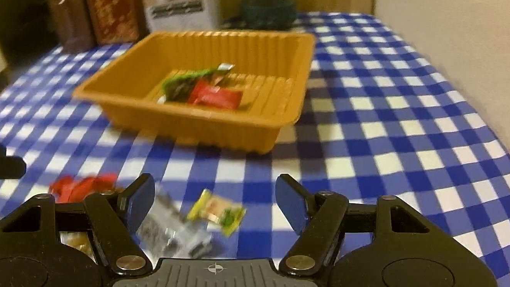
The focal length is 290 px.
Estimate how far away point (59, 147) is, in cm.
35.2
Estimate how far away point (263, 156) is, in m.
0.296
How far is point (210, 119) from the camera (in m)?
0.261
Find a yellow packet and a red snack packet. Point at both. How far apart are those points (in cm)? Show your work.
Yellow packet: at (212, 208), depth ≈ 23.8 cm
Red snack packet: at (206, 94), depth ≈ 35.4 cm
Offset in the image plane ≈ 10.3 cm
Depth offset = 35.4 - 23.8 = 11.6 cm
Distance = √(offset in the image plane² + depth offset²) = √(10.3² + 11.6²) = 15.5 cm
